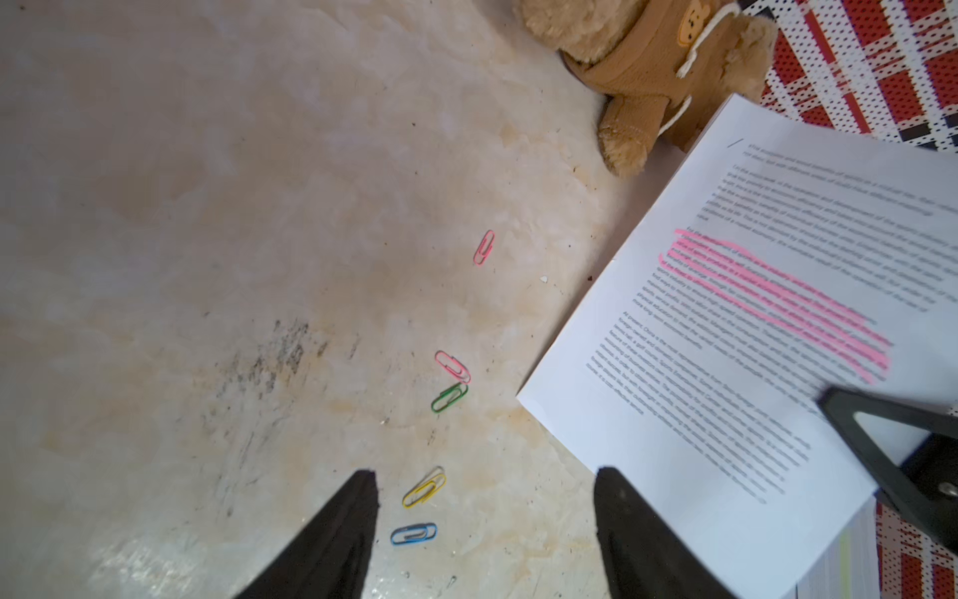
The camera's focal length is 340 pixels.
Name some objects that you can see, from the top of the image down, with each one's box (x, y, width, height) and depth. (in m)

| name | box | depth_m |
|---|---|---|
| brown teddy bear | [515, 0, 262, 176] | 0.273 |
| pink paper clip | [435, 350, 36, 34] | 0.224 |
| green paper clip | [431, 382, 38, 32] | 0.223 |
| yellow paper clip | [403, 466, 44, 43] | 0.211 |
| blue paper clip | [390, 523, 48, 23] | 0.202 |

